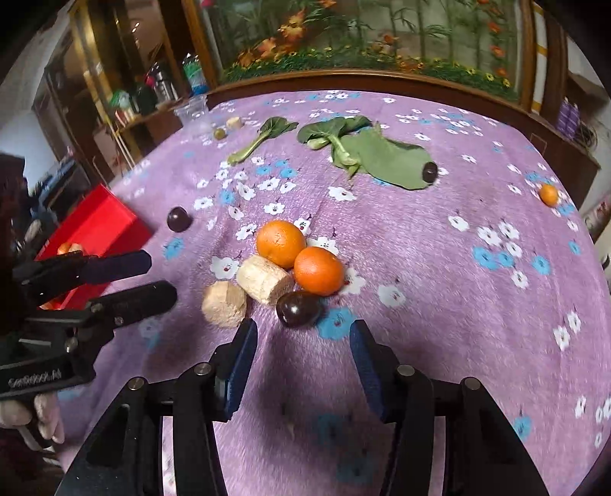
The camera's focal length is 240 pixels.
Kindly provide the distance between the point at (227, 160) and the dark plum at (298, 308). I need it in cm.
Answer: 26 cm
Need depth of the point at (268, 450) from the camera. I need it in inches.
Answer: 4 in
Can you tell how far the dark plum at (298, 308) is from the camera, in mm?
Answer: 134 mm
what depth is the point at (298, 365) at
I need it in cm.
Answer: 14 cm
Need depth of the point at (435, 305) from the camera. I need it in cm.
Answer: 14 cm
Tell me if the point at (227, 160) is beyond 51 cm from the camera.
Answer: Nope
